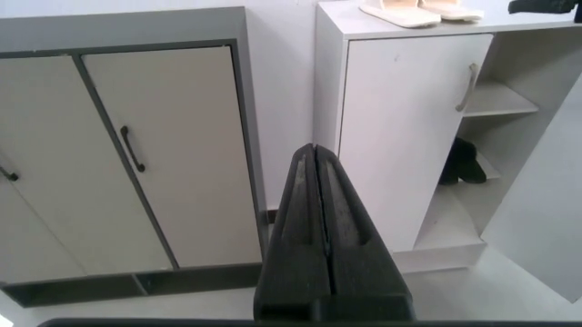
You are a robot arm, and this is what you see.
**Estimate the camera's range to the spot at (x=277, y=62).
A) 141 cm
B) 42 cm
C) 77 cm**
C

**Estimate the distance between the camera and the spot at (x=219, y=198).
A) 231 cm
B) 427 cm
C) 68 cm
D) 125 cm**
C

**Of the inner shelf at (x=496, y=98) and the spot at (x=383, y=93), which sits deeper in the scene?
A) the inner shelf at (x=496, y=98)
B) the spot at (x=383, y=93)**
A

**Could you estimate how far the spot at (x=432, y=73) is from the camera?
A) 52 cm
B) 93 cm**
A

